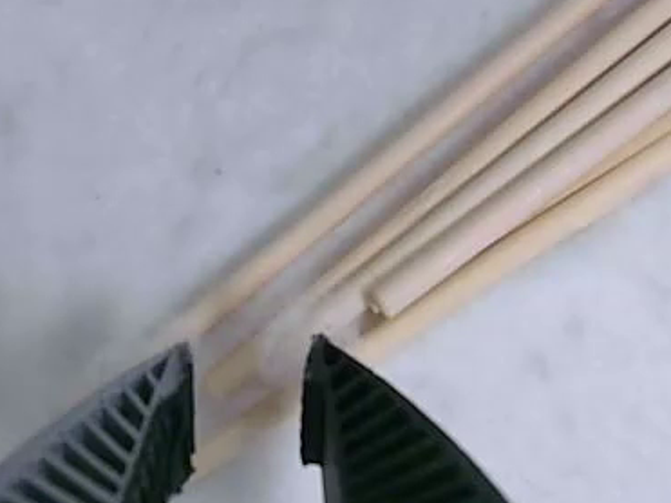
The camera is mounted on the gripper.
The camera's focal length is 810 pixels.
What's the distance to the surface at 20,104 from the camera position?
I'd estimate 0.159 m.
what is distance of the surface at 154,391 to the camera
The depth is 0.118 m.
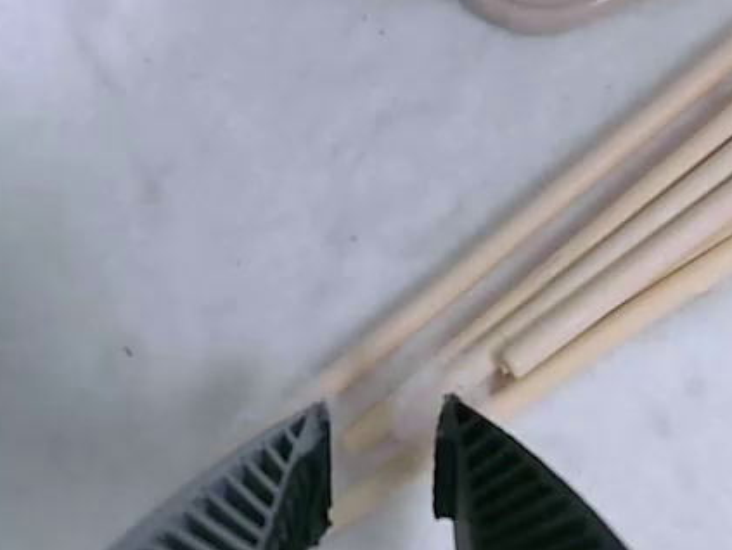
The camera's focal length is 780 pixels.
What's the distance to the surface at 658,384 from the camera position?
I'd estimate 0.143 m.
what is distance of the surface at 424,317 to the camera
The depth is 0.151 m.
